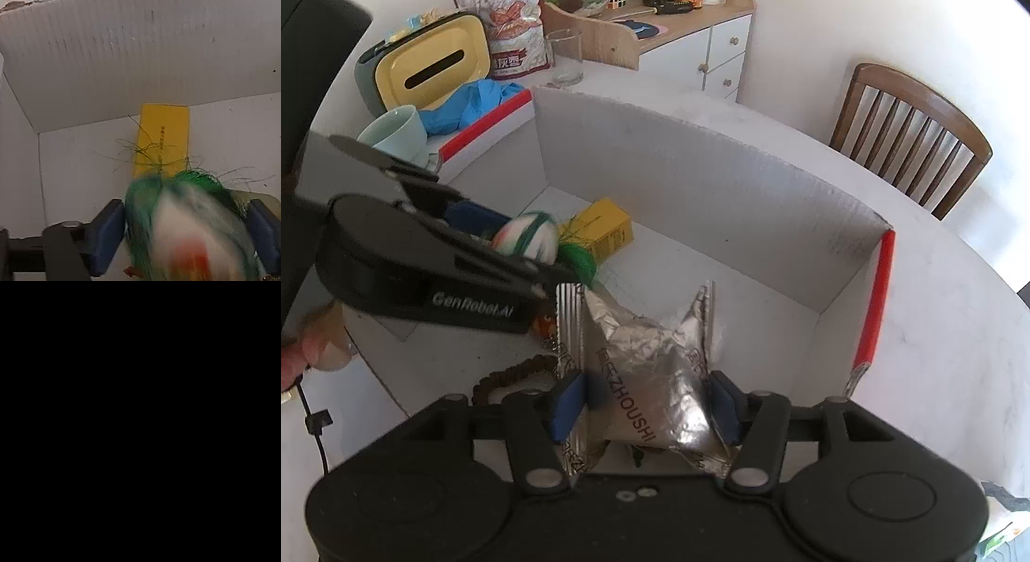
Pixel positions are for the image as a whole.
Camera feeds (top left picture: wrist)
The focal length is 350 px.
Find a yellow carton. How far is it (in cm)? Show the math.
Position in the image: (165, 135)
Opposite edges: (136, 140), (188, 143)
Span in pixels = √((188 − 136)² + (143 − 140)²) = 52 px
True span ≈ 3.1 cm
Depth = focal length × true span ÷ span in pixels = 350 × 3.1 ÷ 52 = 20.9 cm
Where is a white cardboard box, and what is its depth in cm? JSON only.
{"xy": [191, 33], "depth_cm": 20.5}
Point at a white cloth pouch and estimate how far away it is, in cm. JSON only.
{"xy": [195, 247], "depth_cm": 12.1}
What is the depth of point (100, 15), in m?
0.178
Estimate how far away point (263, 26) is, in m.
0.212
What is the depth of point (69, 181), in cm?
22.6
